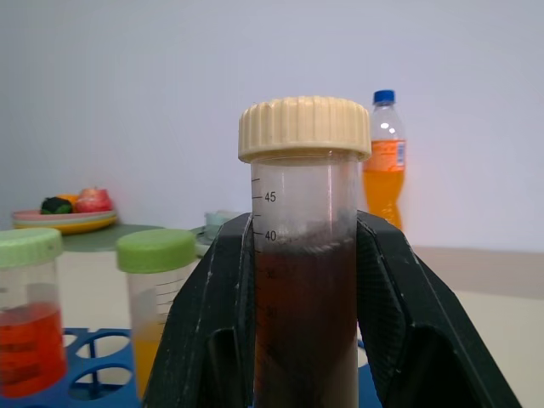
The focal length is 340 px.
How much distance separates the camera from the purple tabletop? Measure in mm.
I can't tell, because I don't see any purple tabletop.
Check whether the camera can see a brown tube. Answer yes or no.
yes
